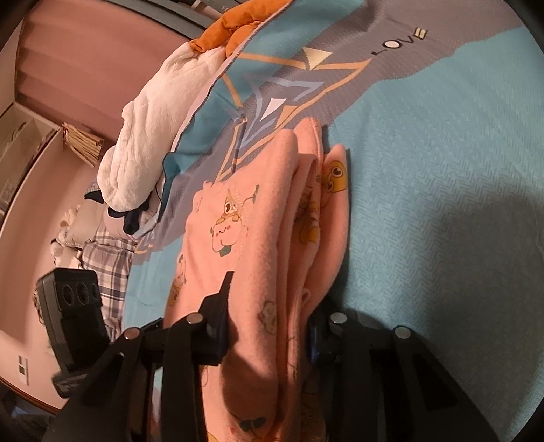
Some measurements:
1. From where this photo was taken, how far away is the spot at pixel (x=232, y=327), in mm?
76
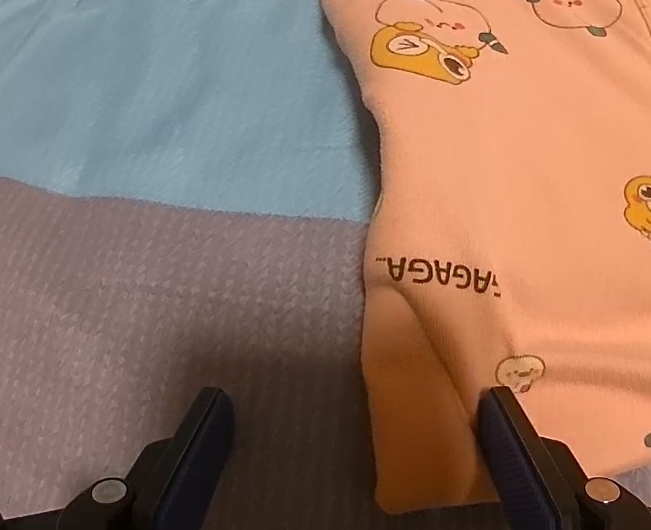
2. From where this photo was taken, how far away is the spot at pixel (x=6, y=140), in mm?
166
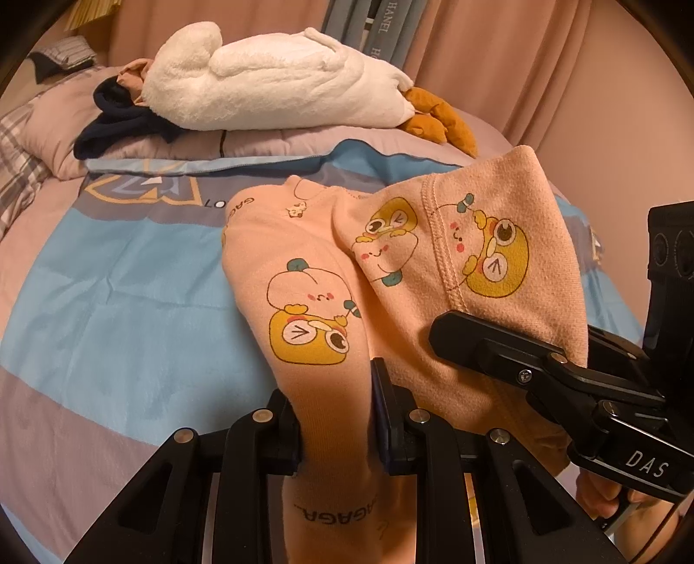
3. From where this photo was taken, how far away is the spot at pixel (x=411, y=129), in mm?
501
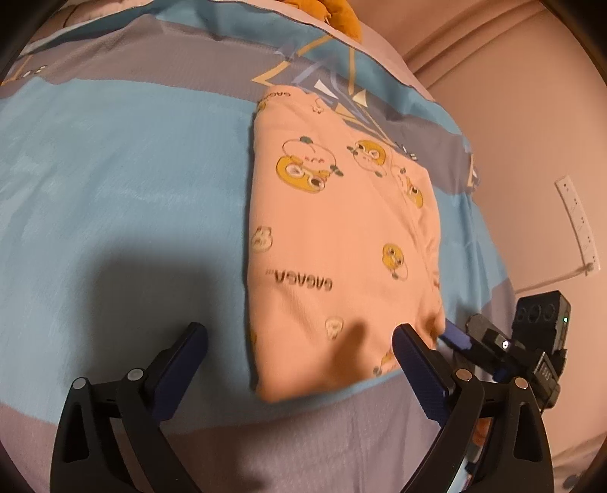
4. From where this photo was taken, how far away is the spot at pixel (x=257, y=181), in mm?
135
